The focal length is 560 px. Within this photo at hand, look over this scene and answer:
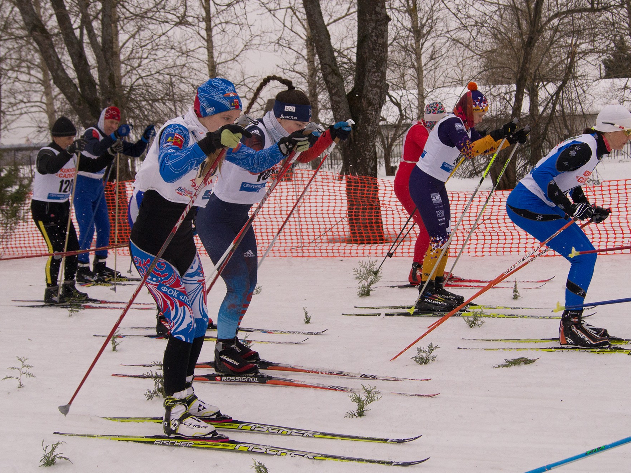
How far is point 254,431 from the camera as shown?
2842mm

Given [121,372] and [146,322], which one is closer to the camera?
[121,372]

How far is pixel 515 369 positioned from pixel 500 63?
1375 cm

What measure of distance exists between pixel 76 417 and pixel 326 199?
10.5m

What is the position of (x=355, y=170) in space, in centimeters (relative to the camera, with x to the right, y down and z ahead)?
(67, -111, 943)

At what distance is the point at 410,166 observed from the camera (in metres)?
6.21

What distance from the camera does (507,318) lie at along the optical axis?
4764 millimetres

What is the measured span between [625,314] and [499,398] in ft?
7.24

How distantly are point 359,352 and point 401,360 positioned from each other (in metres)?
0.37

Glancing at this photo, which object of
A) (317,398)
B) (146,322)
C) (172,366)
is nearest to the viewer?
(172,366)

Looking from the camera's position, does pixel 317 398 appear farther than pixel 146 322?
No

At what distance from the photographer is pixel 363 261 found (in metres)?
7.85

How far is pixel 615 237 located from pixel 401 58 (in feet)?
43.2

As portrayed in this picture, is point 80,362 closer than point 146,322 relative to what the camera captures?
Yes

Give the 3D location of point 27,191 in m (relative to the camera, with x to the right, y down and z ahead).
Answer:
(-4.78, -0.75, 9.13)

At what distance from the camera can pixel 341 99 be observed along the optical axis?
29.7ft

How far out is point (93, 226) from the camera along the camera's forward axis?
22.4 feet

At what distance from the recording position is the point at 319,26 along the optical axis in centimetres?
902

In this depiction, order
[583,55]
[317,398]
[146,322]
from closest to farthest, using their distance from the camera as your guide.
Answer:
[317,398], [146,322], [583,55]

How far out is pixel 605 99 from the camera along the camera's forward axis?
81.6 feet

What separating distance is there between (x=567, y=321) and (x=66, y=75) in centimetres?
948

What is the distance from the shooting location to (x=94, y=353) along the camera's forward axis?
4.24 meters

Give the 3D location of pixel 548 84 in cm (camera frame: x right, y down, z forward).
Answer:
(620, -405, 1498)
